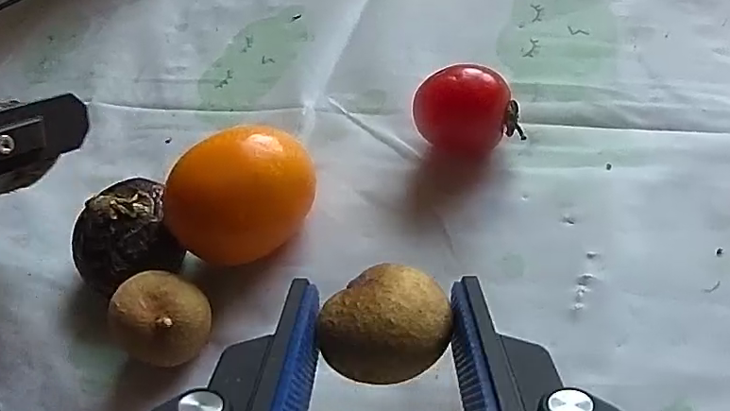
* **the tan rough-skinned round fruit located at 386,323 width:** 0.027 m
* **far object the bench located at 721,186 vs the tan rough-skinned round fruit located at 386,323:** The bench
